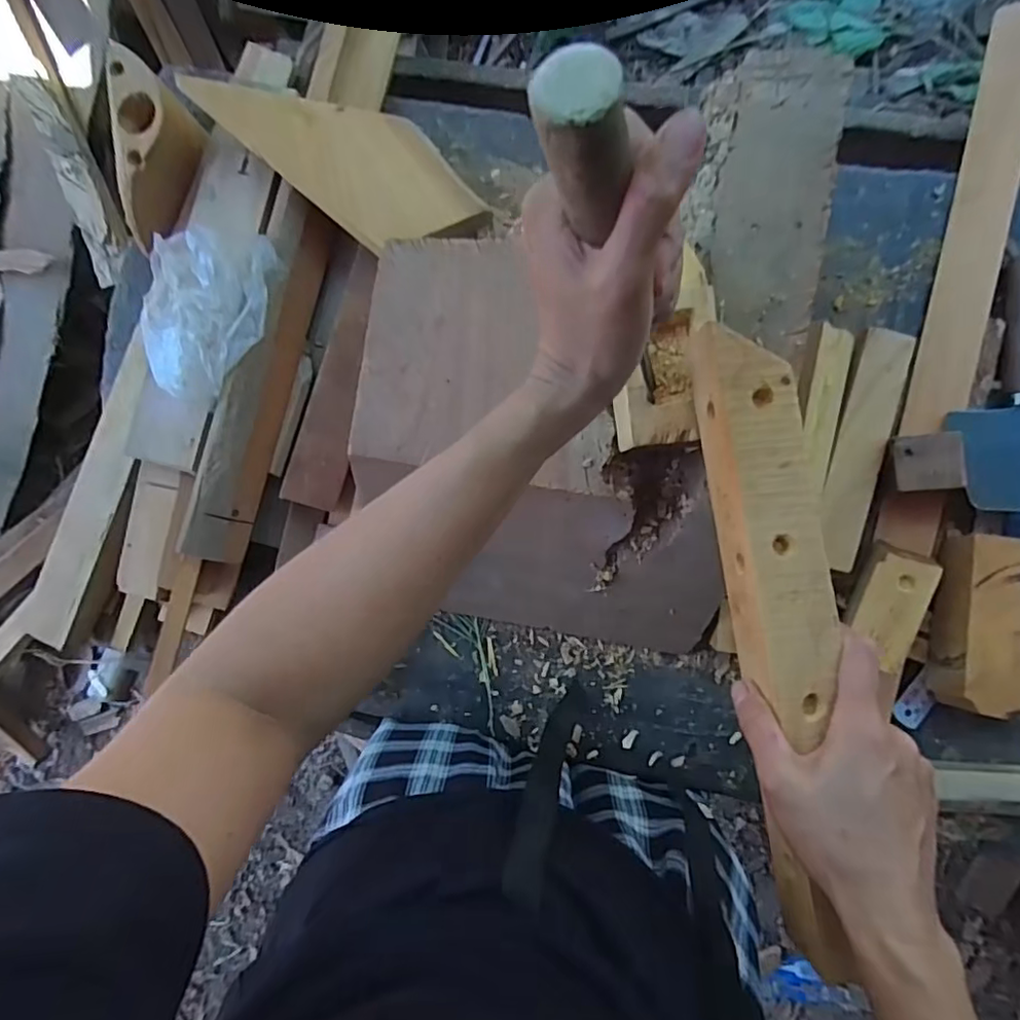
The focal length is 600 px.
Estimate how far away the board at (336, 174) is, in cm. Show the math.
Edges: (177, 75), (488, 220)
True size ≈ 31.4 cm
Size in the image = sqrt((488 - 177)^2 + (220 - 75)^2) = 343 px
Distance = focal length * true size / size in the image = 600 * 31.4 / 343 = 54.9 cm
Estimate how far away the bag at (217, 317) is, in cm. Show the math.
Edges: (208, 227), (208, 408)
True size ≈ 16.0 cm
Size in the image = 408 - 227 = 181 px
Distance = focal length * true size / size in the image = 600 * 16.0 / 181 = 53.0 cm
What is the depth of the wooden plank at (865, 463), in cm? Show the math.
Edges: (891, 329), (830, 566)
True size ≈ 22.4 cm
Size in the image = sqrt((891 - 830)^2 + (566 - 329)^2) = 245 px
Distance = focal length * true size / size in the image = 600 * 22.4 / 245 = 54.9 cm
